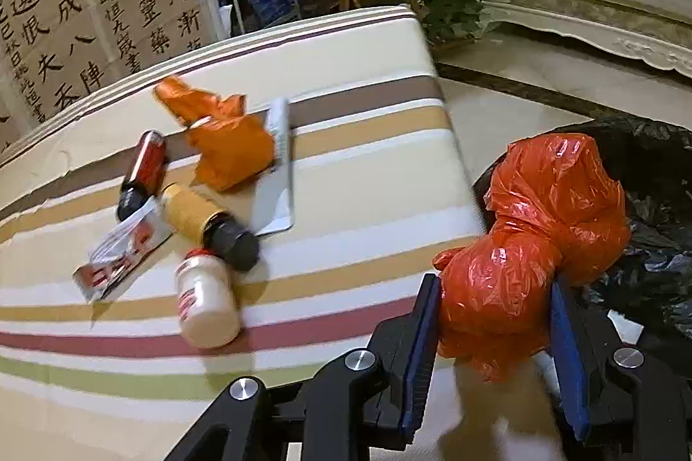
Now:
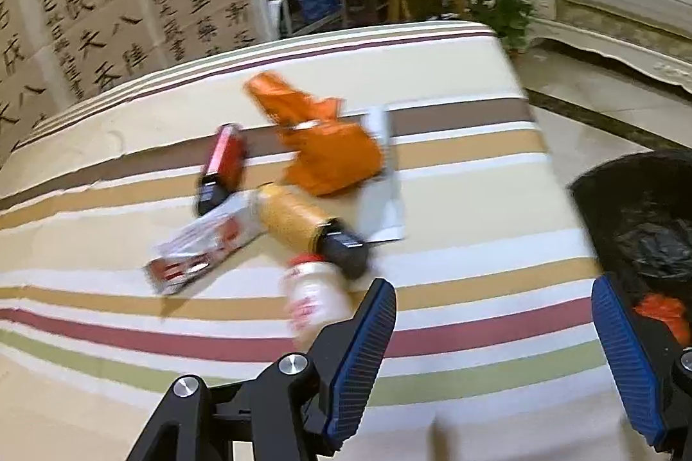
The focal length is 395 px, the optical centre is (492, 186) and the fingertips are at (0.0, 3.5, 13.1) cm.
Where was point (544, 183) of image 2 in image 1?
[440, 160]
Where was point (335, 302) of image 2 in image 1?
[212, 293]
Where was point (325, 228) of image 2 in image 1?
[212, 221]
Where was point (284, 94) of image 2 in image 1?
[183, 95]
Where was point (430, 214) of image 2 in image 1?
[322, 201]
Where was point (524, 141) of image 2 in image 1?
[424, 119]
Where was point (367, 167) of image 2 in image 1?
[260, 159]
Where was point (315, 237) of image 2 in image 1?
[204, 232]
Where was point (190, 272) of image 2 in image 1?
[112, 276]
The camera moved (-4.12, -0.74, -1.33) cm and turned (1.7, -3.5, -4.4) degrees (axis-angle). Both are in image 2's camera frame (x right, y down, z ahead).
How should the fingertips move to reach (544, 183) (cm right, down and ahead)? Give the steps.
Match in image 1: (440, 160)
Lens distortion: small
With the camera's turn undone = (440, 160) rotated by (-1.7, 3.5, 4.4) degrees = (466, 169)
Parallax in x = 466 − 544 = -78 px
Pixels from centre = 466 − 492 = -26 px
Depth = (focal length × move right − pixels from centre × move ahead) ÷ parallax = (395 × (-4.12) − (-26) × (-1.33)) ÷ (-78) = (-1627.4 − 34.58) ÷ (-78) = -1661.98 ÷ (-78) = 21.3 cm
Right of the camera = (x − centre x) × depth ÷ focal length = (544 − 492) × 21.3 ÷ 395 = 2.8 cm
Down from the camera = (y − centre y) × depth ÷ focal length = (183 − 186) × 21.3 ÷ 395 = -0.2 cm
From the fingertips = (right, down, depth) − fingertips = (2.8, -0.2, 21.3) − (0.0, 3.5, 13.1) = (2.8, -3.7, 8.2) cm
Would the fingertips close on that exact spot? no
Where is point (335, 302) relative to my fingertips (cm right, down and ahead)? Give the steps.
Match in image 1: (212, 293)
Lens distortion: too large to triangulate
Depth by eye ≈ 13.3 cm
Right of the camera ≈ -5.8 cm
Down from the camera ≈ 4.3 cm
From the fingertips = (right, down, depth) − fingertips = (-5.8, 4.3, 13.3) − (0.0, 3.5, 13.1) = (-5.8, 0.8, 0.2) cm
Would the fingertips close on that exact spot? no
